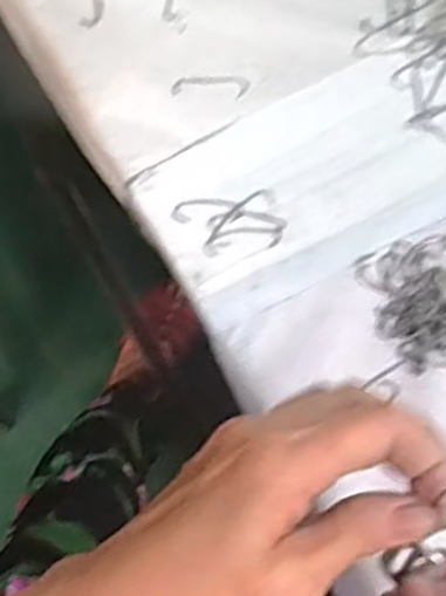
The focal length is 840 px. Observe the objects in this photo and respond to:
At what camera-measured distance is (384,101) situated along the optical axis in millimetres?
495

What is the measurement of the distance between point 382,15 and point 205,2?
0.103 m

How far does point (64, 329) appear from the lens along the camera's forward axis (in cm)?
121.7

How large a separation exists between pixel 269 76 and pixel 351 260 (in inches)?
4.63

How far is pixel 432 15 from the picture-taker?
0.509 metres

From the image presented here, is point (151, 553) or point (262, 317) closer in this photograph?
point (151, 553)

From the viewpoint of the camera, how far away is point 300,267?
0.464 meters

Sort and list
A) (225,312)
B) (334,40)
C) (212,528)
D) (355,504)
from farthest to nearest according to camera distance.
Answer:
(334,40)
(225,312)
(355,504)
(212,528)

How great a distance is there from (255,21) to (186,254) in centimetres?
14.7

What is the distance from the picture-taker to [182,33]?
19.51 inches

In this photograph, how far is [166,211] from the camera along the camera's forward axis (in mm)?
468

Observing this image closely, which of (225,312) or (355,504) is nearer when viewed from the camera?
(355,504)

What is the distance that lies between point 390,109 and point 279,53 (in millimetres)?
71

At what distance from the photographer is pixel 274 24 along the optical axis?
0.503 metres

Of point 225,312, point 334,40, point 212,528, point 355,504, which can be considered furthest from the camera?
point 334,40

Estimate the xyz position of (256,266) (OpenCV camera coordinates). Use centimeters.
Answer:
(1.8, -1.7, 46.3)

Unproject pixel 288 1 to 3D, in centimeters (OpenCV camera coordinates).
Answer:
(3.7, -17.3, 50.7)

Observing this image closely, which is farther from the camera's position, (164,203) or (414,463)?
(164,203)

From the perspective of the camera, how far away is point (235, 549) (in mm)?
249

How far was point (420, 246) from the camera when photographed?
47.1cm

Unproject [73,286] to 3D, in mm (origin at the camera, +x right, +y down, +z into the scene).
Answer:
(-219, -17, 1214)

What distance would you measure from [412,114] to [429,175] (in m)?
0.038
